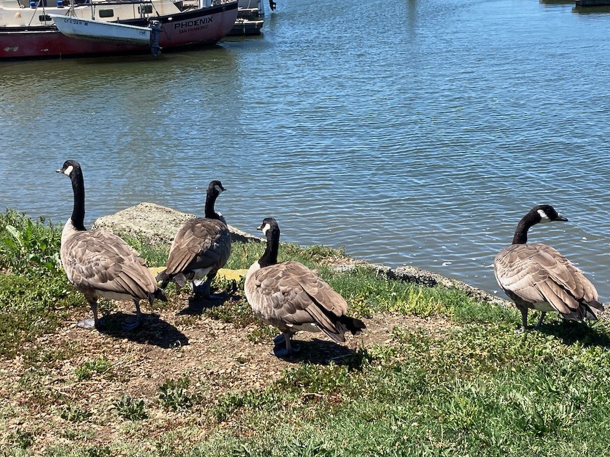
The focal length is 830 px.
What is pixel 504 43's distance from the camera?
33473mm

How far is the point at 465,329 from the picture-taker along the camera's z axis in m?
8.42

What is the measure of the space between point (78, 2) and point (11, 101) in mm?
9855

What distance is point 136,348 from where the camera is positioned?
26.2ft

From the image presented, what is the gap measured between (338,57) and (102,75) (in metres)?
9.37

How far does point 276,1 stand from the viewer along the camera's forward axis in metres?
52.4

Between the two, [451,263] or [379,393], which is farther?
[451,263]

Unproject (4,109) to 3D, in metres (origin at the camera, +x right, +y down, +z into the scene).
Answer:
(-9.82, -3.90, 27.32)

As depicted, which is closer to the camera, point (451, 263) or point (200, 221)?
point (200, 221)

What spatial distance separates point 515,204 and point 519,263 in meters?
7.60

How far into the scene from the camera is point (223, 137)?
22.3 metres

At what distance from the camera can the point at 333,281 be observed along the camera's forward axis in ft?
33.2

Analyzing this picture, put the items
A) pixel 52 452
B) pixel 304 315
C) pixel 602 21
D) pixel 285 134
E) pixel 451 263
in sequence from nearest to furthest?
1. pixel 52 452
2. pixel 304 315
3. pixel 451 263
4. pixel 285 134
5. pixel 602 21

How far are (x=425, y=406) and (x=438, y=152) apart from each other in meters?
13.3

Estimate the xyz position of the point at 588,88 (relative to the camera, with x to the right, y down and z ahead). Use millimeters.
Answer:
(8506, -4199, 24884)

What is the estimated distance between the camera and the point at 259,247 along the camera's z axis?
1262cm

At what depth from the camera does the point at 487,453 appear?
5.95 m

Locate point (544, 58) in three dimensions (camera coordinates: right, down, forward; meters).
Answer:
(8.64, -6.12, 29.95)

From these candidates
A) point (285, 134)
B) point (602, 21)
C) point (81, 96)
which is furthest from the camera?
point (602, 21)

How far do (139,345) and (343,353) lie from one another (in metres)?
1.98

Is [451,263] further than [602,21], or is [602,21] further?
[602,21]

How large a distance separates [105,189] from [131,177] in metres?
1.04

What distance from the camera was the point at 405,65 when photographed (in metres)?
30.5
